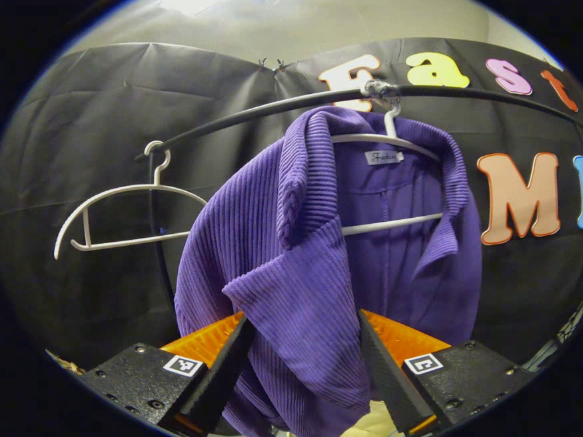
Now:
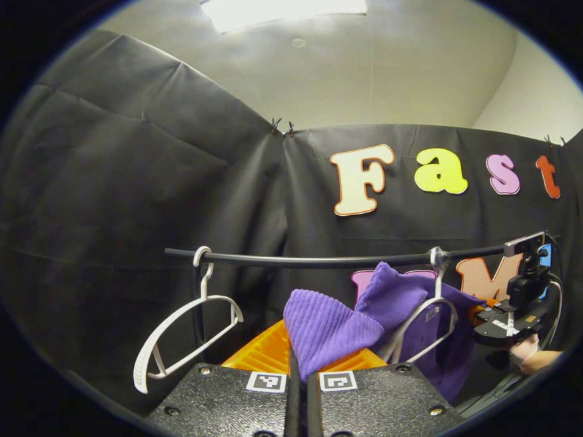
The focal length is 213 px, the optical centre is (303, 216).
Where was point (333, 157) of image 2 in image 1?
[321, 75]
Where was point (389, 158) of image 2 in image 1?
[375, 65]
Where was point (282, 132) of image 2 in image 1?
[272, 69]
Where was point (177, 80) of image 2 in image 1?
[150, 54]
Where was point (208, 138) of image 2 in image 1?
[189, 83]
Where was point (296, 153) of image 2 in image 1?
[288, 82]
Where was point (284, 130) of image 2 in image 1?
[273, 67]
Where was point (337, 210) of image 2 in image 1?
hidden
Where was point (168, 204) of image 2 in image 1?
[157, 138]
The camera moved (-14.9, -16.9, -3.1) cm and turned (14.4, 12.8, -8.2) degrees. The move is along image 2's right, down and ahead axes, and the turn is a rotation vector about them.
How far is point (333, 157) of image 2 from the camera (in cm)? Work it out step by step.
Match in image 1: (321, 75)
Lens distortion: too large to triangulate
Depth by eye ≈ 89.1 cm
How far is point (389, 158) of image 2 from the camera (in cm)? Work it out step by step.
Match in image 1: (375, 65)
Lens distortion: too large to triangulate
Depth by eye ≈ 78.4 cm
